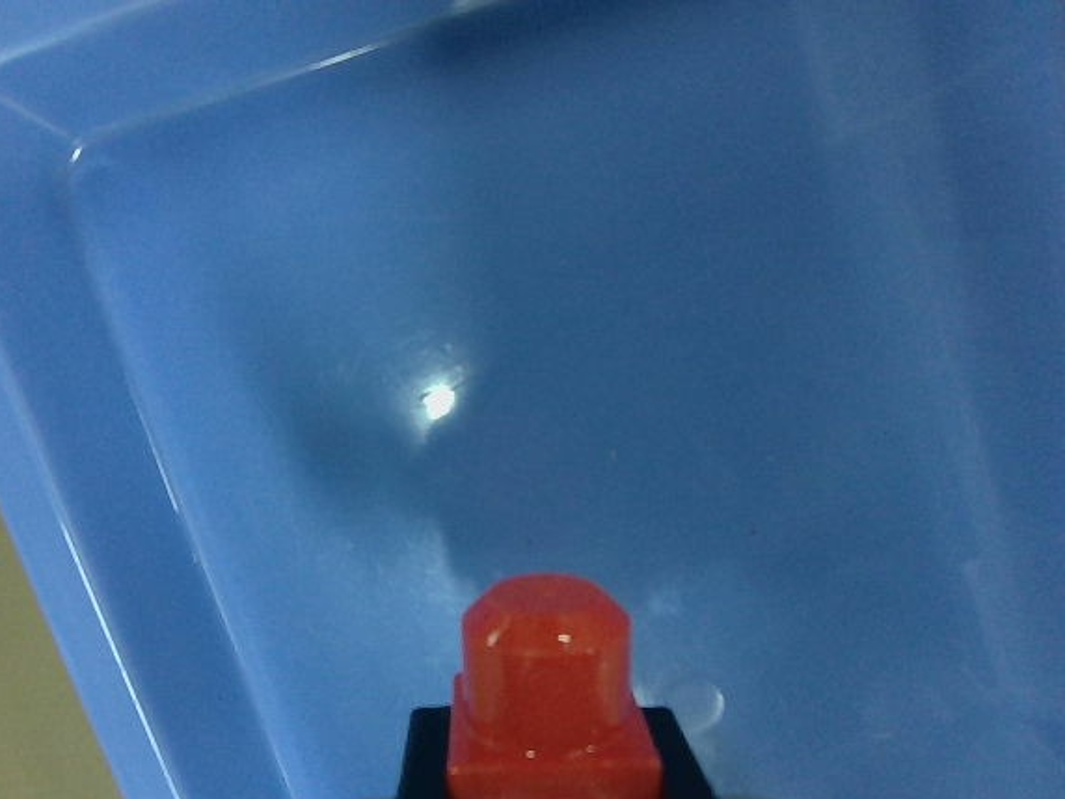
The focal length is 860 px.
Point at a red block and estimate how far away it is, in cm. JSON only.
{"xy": [553, 762], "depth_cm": 12.2}
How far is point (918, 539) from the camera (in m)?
0.208
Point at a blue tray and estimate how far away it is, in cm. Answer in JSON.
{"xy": [339, 315], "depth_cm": 20.1}
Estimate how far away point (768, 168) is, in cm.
19.1
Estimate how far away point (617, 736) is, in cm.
12.7
